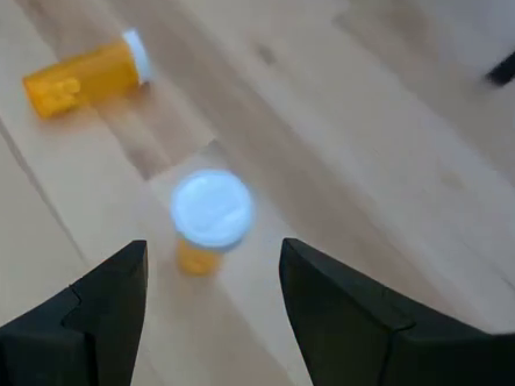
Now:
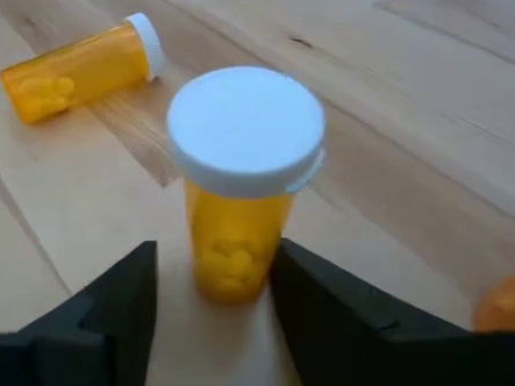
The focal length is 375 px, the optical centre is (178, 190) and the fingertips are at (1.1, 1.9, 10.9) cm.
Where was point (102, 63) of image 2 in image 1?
[103, 73]
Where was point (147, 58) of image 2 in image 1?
[137, 69]
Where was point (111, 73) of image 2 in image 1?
[109, 81]
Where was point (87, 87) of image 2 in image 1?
[91, 92]
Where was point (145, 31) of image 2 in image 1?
[136, 47]
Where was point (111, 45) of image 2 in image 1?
[110, 59]
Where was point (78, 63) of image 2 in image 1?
[84, 73]
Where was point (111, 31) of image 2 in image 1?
[110, 46]
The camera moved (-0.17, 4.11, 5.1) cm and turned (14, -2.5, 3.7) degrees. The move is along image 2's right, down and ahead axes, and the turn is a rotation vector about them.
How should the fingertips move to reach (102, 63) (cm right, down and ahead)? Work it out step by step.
In image 1: (103, 73)
Lens distortion: small
Corrected for the turn = (103, 73) rotated by (-14, 2.5, -3.7) degrees = (119, 173)
Shift in y = 173 − 63 = 110 px
Pixels from centre = 173 − 190 = -17 px
Depth = (focal length × move down − pixels from centre × move ahead) ÷ shift = (375 × 4.11 − (-17) × 5.1) ÷ 110 = (1541.25 − (-86.7)) ÷ 110 = 1627.95 ÷ 110 = 14.8 cm
Right of the camera = (x − centre x) × depth ÷ focal length = (102 − 178) × 14.8 ÷ 375 = -3.0 cm
Down from the camera = (y − centre y) × depth ÷ focal length = (63 − 190) × 14.8 ÷ 375 = -5.0 cm
Offset = (right, down, depth) − fingertips = (-3.0, -5.0, 14.8) − (1.1, 1.9, 10.9) = (-4.1, -6.9, 3.9) cm
Would the fingertips close on that exact spot? no
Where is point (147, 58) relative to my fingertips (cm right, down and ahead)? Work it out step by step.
In image 1: (137, 69)
Lens distortion: small
Corrected for the turn = (137, 69) rotated by (-14, 2.5, -3.7) degrees = (151, 167)
Shift in y = 167 − 58 = 109 px
Pixels from centre = 167 − 190 = -23 px
Depth = (focal length × move down − pixels from centre × move ahead) ÷ shift = (375 × 4.11 − (-23) × 5.1) ÷ 109 = (1541.25 − (-117.3)) ÷ 109 = 1658.55 ÷ 109 = 15.2 cm
Right of the camera = (x − centre x) × depth ÷ focal length = (147 − 178) × 15.2 ÷ 375 = -1.3 cm
Down from the camera = (y − centre y) × depth ÷ focal length = (58 − 190) × 15.2 ÷ 375 = -5.4 cm
Offset = (right, down, depth) − fingertips = (-1.3, -5.4, 15.2) − (1.1, 1.9, 10.9) = (-2.4, -7.3, 4.3) cm
Would the fingertips close on that exact spot? no
